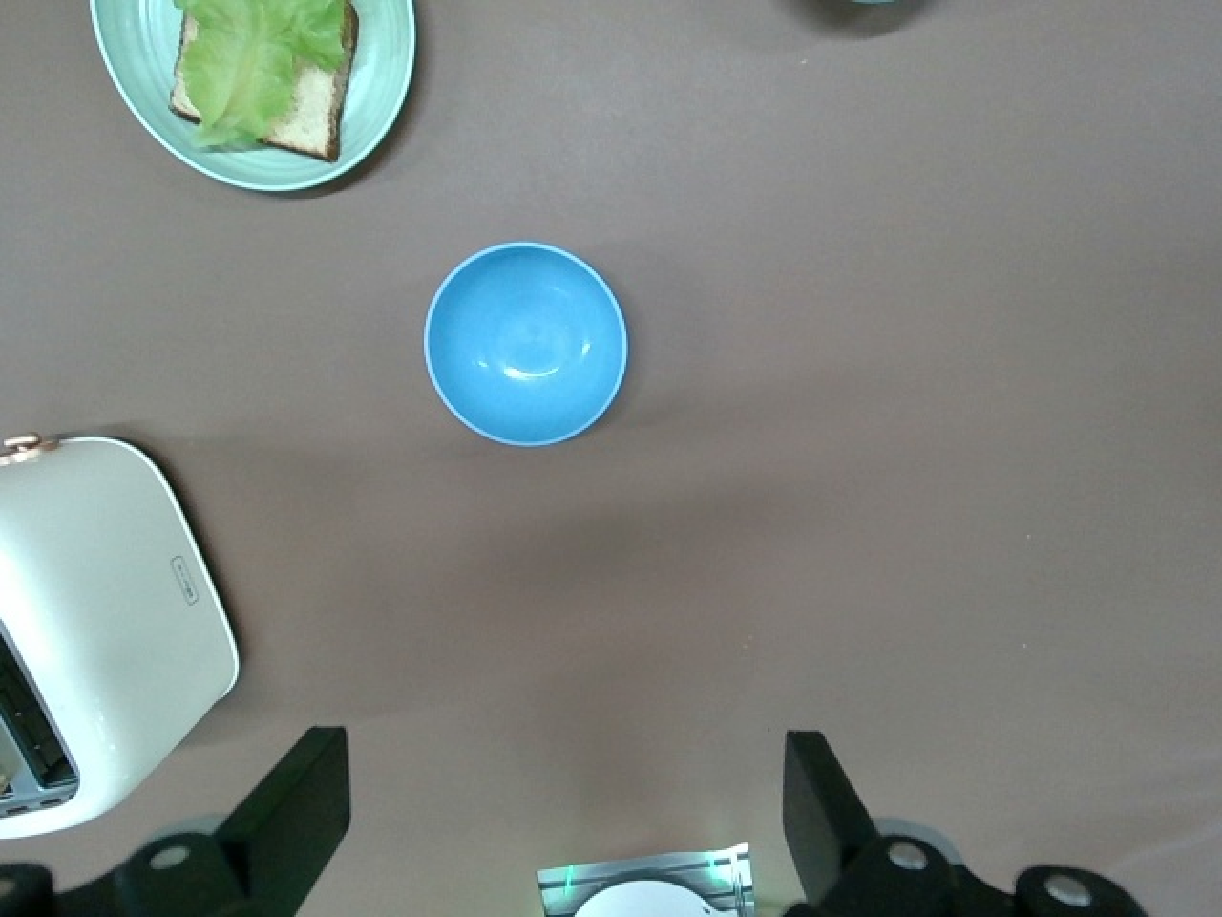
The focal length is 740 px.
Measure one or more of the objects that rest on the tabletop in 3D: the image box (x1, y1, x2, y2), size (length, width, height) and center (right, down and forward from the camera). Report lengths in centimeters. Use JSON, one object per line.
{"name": "blue bowl", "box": [424, 243, 628, 447], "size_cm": [13.1, 13.1, 4.4], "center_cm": [-5.7, -8.0, 51.8]}

